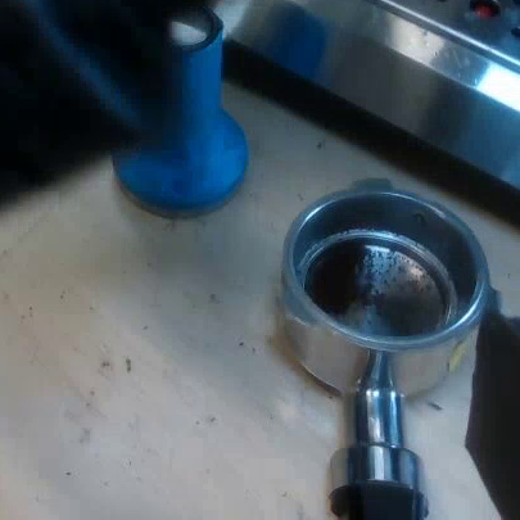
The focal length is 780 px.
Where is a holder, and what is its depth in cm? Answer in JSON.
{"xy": [387, 289], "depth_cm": 24.7}
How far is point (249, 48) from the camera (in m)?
0.30
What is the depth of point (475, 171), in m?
0.27
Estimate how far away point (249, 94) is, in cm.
32.0
